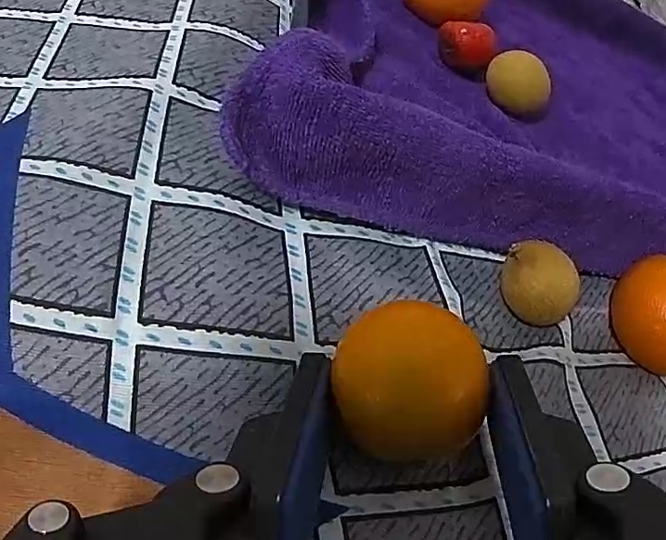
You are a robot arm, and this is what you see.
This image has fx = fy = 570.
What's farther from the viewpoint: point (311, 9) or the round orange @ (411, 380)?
Point (311, 9).
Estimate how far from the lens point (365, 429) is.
10.8 cm.
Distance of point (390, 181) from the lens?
14.9 cm.
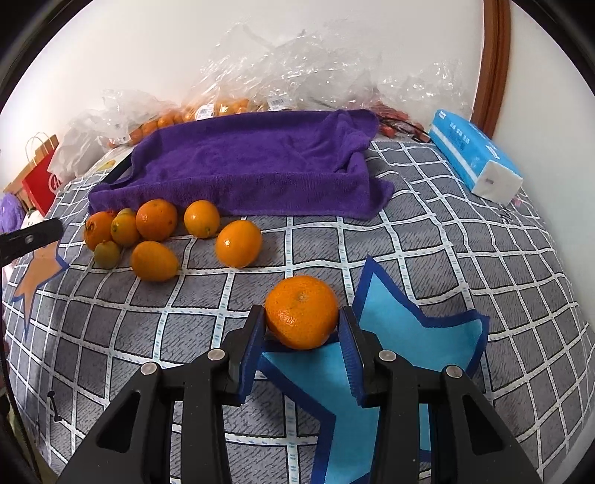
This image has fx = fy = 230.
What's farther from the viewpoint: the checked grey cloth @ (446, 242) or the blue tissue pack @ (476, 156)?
The blue tissue pack.
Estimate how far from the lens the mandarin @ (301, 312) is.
10.2 cm.
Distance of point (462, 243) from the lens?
16.4 cm.
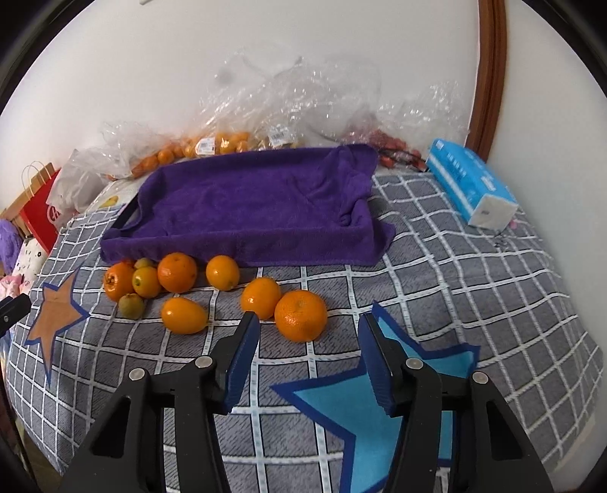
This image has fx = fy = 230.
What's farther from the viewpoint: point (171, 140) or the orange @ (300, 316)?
Point (171, 140).
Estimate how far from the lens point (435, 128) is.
37.3 cm.
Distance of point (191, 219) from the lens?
27.6 cm.
